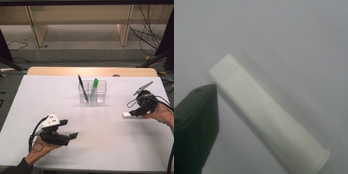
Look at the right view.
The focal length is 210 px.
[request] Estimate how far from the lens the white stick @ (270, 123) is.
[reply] Seen from the camera, the white stick @ (270, 123) lies at a depth of 0.127 meters.
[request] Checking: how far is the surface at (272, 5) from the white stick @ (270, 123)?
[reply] Measured point to point, the surface at (272, 5) and the white stick @ (270, 123) are 0.093 meters apart.
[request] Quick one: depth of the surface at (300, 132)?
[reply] From the lens, the surface at (300, 132) is about 0.127 meters away.
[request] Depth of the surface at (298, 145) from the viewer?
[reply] From the lens, the surface at (298, 145) is about 0.123 meters away.
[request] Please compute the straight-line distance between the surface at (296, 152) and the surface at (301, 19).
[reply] The surface at (296, 152) and the surface at (301, 19) are 0.099 meters apart.
